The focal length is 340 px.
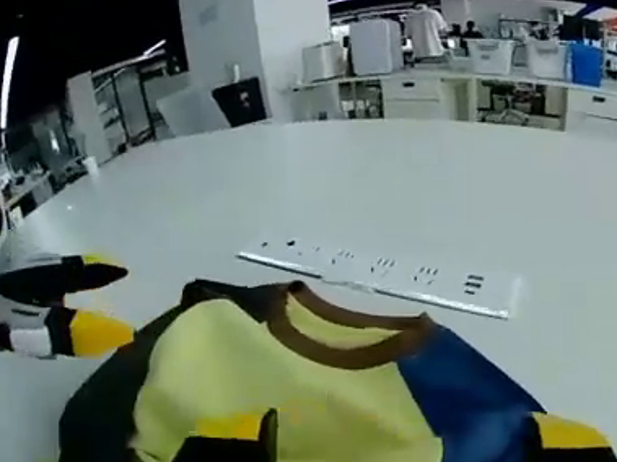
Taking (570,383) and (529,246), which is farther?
(529,246)

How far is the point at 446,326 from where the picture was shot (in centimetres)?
22.8

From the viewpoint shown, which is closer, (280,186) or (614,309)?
(614,309)

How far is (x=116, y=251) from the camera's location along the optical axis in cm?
49.5

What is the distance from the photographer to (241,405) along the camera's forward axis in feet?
0.632

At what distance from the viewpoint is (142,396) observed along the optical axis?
0.653ft

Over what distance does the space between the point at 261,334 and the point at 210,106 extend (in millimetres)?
1822

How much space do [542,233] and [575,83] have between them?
6.052ft

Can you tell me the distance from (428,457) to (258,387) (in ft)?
0.364

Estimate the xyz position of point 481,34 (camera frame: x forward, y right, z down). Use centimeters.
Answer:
(465.2, 270.0, -347.8)

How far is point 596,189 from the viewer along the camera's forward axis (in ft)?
1.138

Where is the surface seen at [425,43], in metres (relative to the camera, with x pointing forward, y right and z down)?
(3.259, 1.171, -2.134)

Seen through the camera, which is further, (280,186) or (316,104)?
(316,104)

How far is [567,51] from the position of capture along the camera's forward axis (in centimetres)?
136.0

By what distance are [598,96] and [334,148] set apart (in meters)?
1.671

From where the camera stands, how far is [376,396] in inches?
7.33

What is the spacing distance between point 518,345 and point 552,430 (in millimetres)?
140

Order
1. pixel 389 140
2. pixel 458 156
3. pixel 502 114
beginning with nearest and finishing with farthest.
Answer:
pixel 458 156
pixel 389 140
pixel 502 114

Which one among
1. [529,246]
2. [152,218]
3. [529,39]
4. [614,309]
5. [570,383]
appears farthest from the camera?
[529,39]

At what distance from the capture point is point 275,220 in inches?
17.55

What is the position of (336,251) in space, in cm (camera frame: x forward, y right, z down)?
(34.9, 2.8, 2.1)

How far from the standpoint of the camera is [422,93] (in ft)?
6.312

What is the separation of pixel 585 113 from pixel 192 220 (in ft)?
6.405
